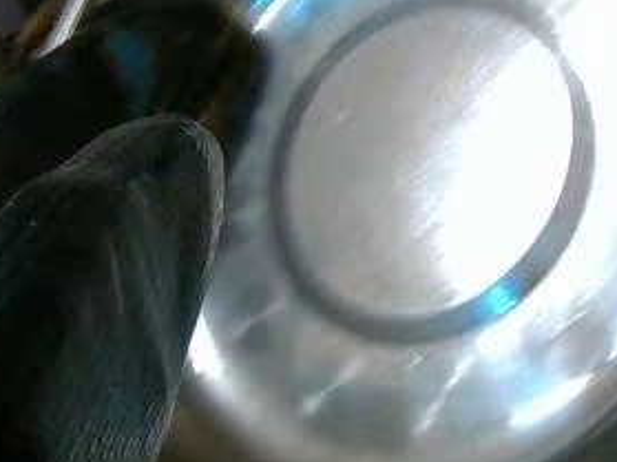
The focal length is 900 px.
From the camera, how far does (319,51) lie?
19.1cm

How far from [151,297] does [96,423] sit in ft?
0.05

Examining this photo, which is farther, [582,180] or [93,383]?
[582,180]

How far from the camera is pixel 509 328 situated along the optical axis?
15.5 centimetres

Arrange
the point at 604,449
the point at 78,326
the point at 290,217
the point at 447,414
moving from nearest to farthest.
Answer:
the point at 78,326
the point at 604,449
the point at 447,414
the point at 290,217

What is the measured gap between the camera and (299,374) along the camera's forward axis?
172mm

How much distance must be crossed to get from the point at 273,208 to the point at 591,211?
0.07 m

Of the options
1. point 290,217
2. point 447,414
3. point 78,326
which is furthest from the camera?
point 290,217

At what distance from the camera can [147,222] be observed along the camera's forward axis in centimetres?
8.5

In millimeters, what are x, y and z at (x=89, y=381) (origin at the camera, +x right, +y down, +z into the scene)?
(-16, 11, 73)

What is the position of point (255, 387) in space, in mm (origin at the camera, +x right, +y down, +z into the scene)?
(-9, 29, 174)

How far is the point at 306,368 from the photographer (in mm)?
172

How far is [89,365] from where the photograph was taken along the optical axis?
0.07 metres

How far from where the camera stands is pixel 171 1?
0.655ft

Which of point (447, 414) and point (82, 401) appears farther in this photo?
point (447, 414)

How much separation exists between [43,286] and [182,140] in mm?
33

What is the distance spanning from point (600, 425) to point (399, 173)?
6.3cm

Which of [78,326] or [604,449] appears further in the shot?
[604,449]

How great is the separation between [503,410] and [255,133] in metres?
0.08

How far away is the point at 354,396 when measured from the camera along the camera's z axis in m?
0.17

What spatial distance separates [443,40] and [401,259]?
0.146 feet

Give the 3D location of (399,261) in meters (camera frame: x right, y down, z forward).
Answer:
(0.017, 0.006, 0.169)

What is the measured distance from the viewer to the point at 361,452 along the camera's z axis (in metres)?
0.16
